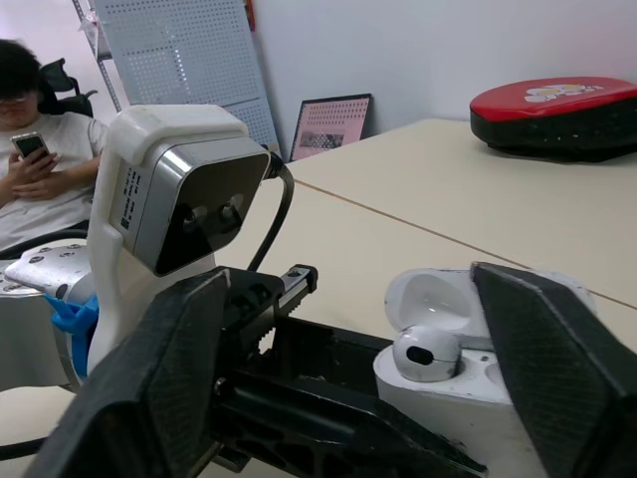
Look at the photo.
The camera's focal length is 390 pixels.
Suppose a half-photo thumbnail must exclude the earbud @ (426, 353). Which half, left or right, should it show? Left.
If you had to point to where the earbud @ (426, 353) isn't, would you point right or left of centre? Left.
